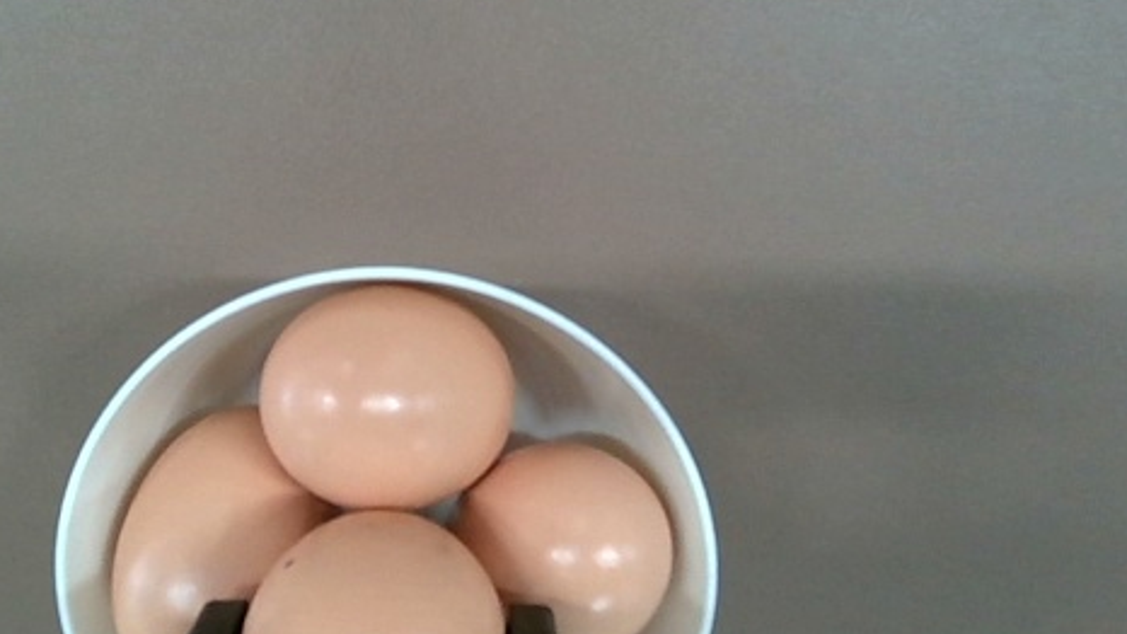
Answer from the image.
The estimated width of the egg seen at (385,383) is 43 millimetres.
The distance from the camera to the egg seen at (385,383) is 151 millimetres.
